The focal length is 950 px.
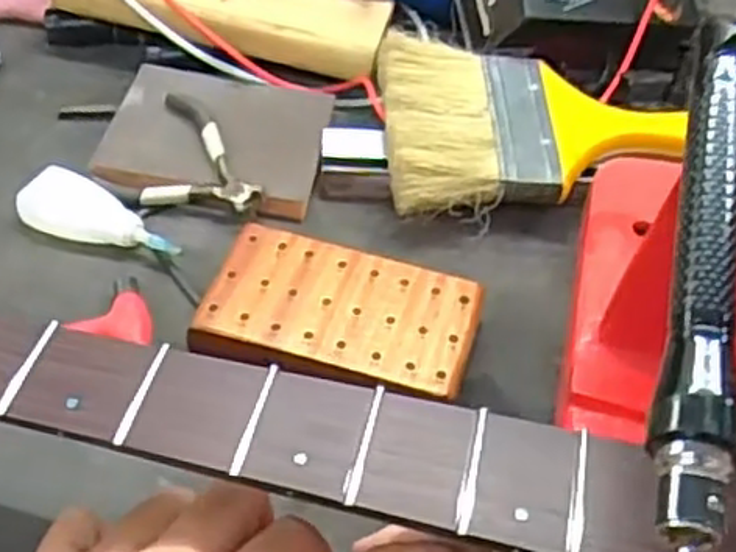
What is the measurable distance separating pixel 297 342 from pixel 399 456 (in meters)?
0.119

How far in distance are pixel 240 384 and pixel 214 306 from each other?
107mm

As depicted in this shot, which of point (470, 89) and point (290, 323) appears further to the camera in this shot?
point (470, 89)

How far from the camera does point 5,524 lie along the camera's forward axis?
0.367 m

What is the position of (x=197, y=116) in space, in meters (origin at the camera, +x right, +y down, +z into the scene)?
(-0.095, -0.089, 0.526)

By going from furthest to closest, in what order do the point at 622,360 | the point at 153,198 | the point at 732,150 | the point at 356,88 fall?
the point at 356,88 → the point at 153,198 → the point at 622,360 → the point at 732,150

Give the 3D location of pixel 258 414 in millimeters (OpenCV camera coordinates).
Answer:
(-37, 47, 321)

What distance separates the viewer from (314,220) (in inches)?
20.00

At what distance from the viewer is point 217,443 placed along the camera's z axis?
0.311 meters

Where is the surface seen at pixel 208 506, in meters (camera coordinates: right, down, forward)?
(-0.055, 0.079, 0.326)

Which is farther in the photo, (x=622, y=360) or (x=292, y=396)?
(x=622, y=360)

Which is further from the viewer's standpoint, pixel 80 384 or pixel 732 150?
pixel 80 384

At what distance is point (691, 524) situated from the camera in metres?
0.139

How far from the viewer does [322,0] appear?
59.1 cm

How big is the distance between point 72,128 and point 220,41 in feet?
0.328

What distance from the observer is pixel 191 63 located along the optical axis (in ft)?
1.879

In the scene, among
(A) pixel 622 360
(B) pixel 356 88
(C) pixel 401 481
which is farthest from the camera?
(B) pixel 356 88

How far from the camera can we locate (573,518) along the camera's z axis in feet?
0.984

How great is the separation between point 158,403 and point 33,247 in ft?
0.643

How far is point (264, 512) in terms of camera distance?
13.58 inches

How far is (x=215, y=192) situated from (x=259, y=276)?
7.5 centimetres

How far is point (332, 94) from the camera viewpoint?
1.855ft

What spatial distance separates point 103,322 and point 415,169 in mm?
172
